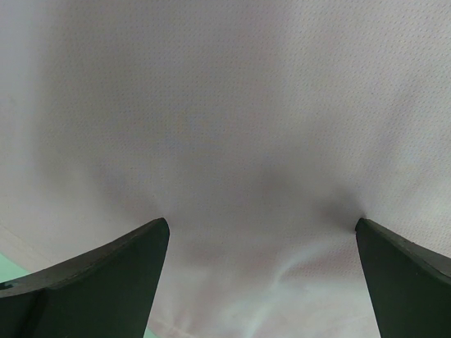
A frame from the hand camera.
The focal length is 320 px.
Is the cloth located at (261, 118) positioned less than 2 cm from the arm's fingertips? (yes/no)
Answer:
no
